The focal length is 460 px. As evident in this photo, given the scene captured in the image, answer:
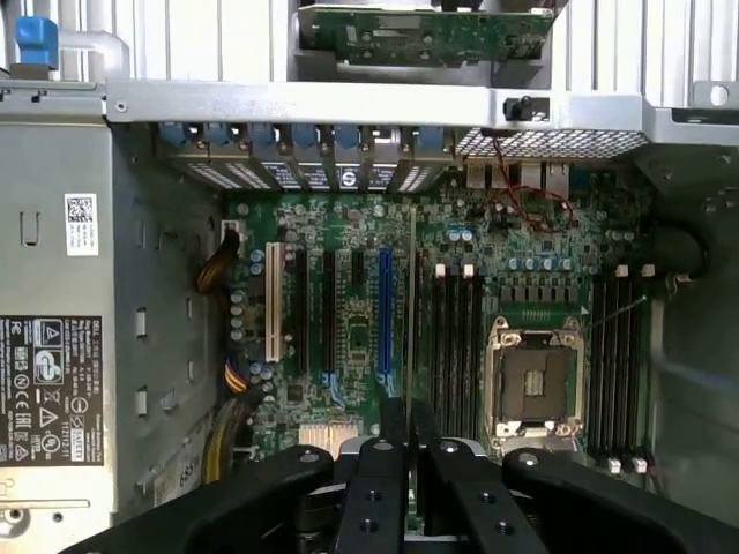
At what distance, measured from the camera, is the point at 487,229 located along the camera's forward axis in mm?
344

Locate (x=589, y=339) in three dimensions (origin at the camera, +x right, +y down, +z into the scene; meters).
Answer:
(0.172, 0.045, 0.351)

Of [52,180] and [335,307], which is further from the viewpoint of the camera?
[335,307]

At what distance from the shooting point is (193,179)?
11.02 inches

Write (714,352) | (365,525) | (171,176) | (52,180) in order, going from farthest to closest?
1. (714,352)
2. (171,176)
3. (52,180)
4. (365,525)

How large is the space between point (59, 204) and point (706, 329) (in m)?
0.382

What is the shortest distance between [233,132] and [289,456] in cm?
17.1

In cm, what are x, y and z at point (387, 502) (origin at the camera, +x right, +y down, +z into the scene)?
(0.3, 4.1, 8.3)

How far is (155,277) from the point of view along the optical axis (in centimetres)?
23.3

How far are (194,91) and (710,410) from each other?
360 mm

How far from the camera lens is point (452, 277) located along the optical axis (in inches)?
13.41

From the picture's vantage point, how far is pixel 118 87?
183 millimetres

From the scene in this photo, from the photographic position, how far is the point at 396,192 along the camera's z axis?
334mm

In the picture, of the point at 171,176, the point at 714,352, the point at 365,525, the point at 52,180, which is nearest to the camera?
the point at 365,525

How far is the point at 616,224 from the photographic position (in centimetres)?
34.9

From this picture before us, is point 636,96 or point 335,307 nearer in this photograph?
point 636,96

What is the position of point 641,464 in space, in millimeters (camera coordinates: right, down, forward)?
(207, 139, 342)

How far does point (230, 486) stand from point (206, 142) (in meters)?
0.182

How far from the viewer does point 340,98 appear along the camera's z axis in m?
0.186

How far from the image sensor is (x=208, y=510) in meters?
0.081

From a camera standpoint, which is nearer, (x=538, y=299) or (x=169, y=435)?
(x=169, y=435)

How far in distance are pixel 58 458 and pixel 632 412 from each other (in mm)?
376

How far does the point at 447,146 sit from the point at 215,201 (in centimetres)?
17.9
